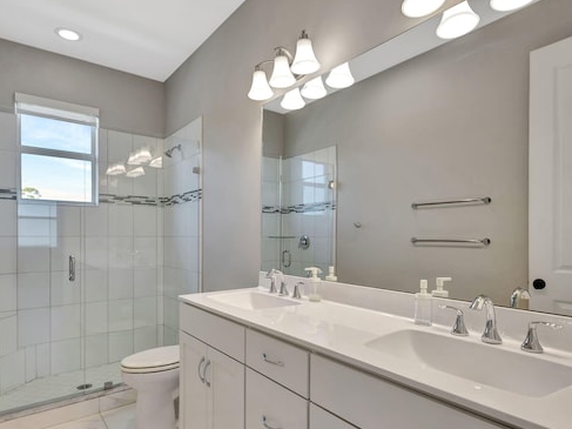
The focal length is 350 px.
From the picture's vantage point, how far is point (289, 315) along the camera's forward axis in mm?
1369

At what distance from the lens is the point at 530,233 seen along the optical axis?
103cm

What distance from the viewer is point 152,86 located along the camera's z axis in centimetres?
328

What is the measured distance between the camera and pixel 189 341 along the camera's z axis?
166cm

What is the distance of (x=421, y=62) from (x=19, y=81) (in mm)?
2854

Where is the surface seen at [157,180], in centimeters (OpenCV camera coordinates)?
(-117, -31, 318)

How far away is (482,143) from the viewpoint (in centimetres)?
116

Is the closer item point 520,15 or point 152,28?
point 520,15

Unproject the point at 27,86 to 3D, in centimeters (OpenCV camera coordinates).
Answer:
(-197, -97, 267)

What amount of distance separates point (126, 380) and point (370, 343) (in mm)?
1614

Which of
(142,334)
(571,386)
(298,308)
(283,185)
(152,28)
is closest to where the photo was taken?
(571,386)

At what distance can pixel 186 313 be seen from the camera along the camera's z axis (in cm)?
171

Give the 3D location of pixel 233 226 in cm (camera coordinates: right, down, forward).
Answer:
(-35, 8, 230)

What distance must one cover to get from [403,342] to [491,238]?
43cm

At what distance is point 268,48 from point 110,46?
4.63 feet

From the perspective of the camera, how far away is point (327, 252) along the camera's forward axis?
5.60 ft

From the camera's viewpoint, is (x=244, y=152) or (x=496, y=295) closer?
(x=496, y=295)

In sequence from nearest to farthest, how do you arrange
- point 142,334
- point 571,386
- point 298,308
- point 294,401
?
point 571,386 → point 294,401 → point 298,308 → point 142,334

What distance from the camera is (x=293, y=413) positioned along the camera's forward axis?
40.8 inches

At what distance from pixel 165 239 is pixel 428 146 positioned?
250 centimetres

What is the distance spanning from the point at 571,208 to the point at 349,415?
0.80 m

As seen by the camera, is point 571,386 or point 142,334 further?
point 142,334

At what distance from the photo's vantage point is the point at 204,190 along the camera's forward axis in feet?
8.54
